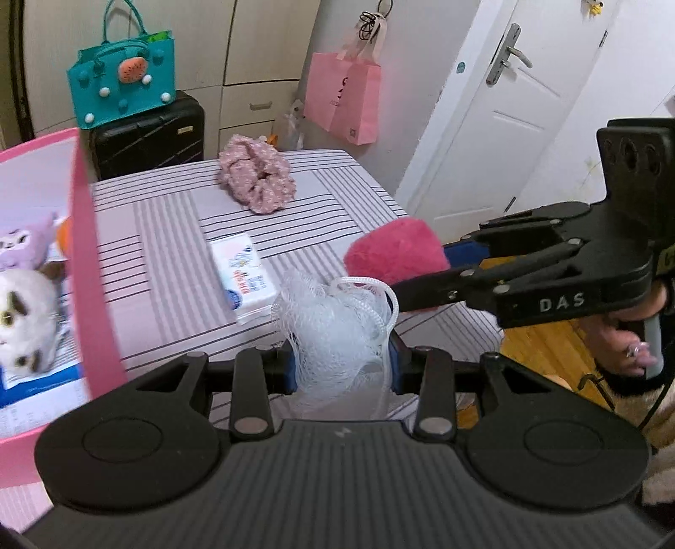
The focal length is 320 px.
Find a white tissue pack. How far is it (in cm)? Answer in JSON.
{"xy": [243, 274], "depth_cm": 27.2}
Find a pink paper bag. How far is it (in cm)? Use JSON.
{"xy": [341, 101], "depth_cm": 92.6}
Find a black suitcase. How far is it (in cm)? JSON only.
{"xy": [147, 139], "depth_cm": 70.4}
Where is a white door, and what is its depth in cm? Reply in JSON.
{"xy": [506, 105], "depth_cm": 87.9}
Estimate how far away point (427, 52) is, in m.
0.703
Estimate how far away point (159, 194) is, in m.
0.334
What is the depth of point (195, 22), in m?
0.699
